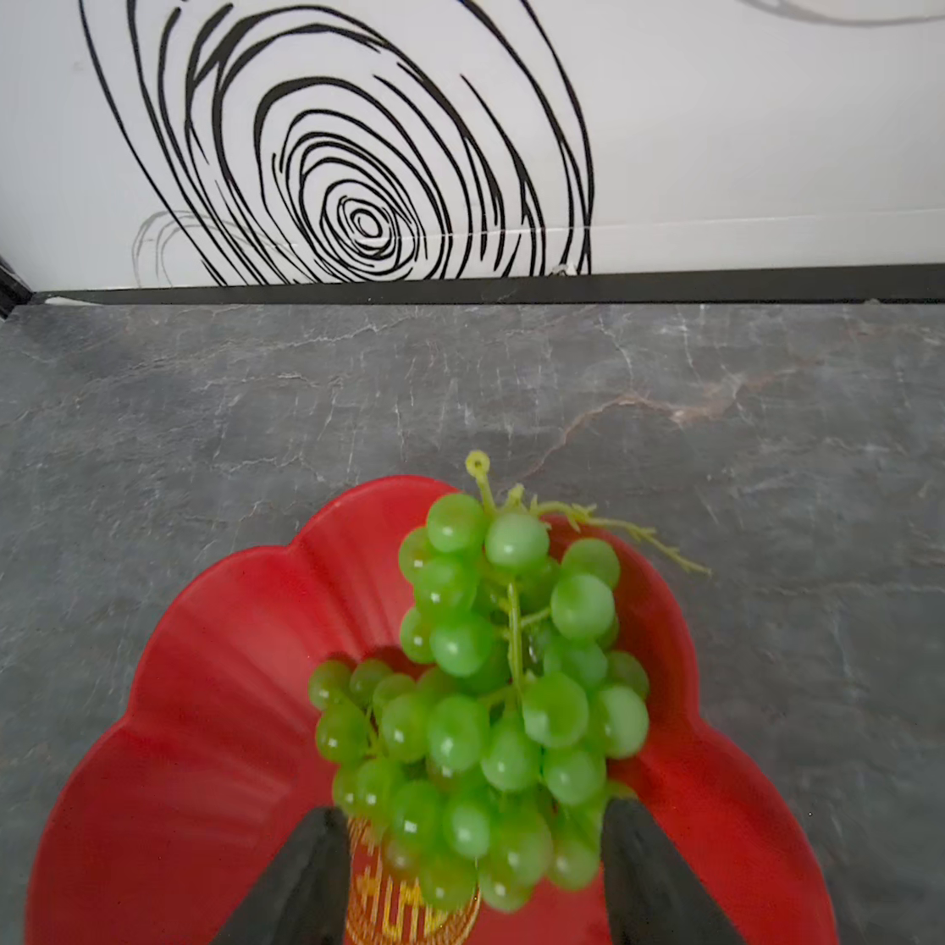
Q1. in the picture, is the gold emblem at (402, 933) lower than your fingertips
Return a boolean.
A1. true

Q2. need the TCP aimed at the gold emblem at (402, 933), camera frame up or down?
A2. down

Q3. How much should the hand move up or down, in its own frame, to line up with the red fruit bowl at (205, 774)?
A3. down: 11.0 centimetres

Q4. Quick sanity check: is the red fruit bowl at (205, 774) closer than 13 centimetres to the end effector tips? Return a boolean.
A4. false

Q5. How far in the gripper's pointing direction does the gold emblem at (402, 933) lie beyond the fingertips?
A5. 5.6 centimetres

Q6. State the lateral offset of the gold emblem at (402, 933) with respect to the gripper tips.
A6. left: 2.6 centimetres

